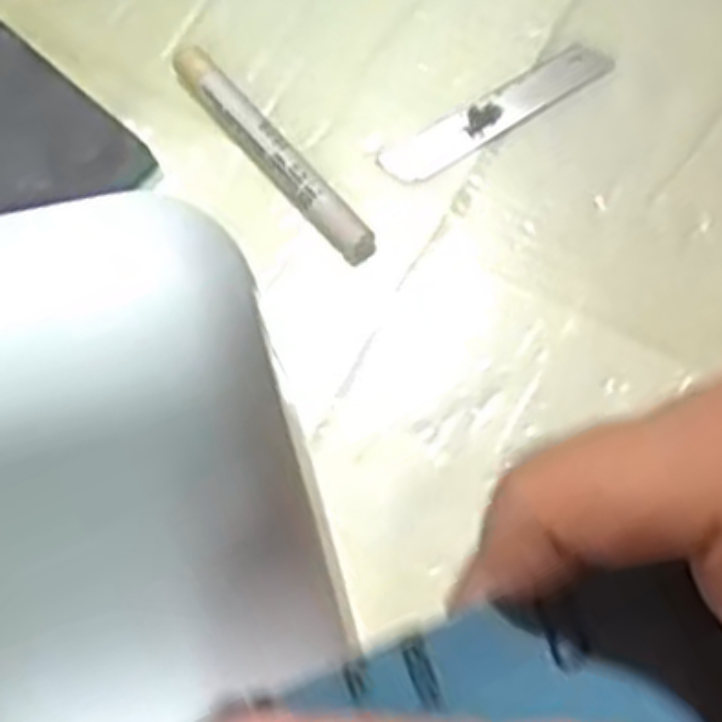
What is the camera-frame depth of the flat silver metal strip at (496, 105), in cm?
51.4
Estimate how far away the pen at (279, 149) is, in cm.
49.8
